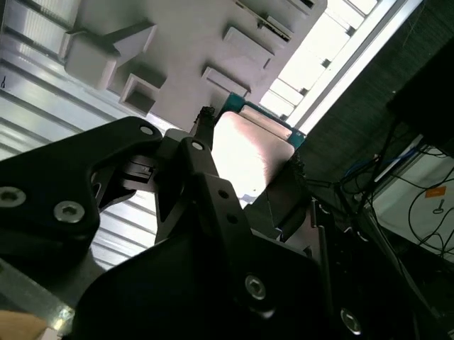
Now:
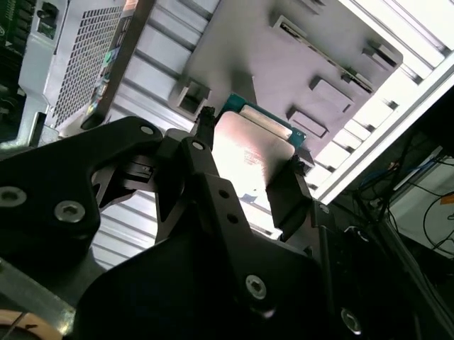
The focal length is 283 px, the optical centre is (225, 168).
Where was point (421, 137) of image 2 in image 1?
[404, 127]
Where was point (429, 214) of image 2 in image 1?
[414, 207]
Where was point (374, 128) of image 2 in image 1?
[307, 91]
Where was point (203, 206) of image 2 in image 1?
on the gripper
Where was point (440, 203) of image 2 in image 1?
[425, 196]
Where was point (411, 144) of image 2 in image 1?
[394, 135]
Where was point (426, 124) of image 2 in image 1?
[408, 112]
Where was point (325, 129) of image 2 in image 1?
[246, 91]
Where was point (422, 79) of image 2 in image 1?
[355, 30]
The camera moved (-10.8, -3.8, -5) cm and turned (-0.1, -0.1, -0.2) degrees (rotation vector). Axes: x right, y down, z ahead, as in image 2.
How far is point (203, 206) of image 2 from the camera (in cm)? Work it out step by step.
Same point in image 1: it moves with the camera, so can't triangulate
Depth by eye ≈ 8.1 cm
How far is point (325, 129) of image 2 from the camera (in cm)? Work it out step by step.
Same point in image 1: (246, 91)
Lens distortion: small
Without the rotation = (246, 91) rotated by (0.1, 0.1, 0.2) degrees = (247, 91)
Shift in x = 247 - 325 = -78 px
Pixels from centre = 247 - 225 = 22 px
Depth = (focal length × move right - pixels from centre × move ahead) / shift = (283 × (-10.8) - 22 × (-5)) / (-78) = (-3056.4 - (-110)) / (-78) = -2946.4 / (-78) = 37.8 cm
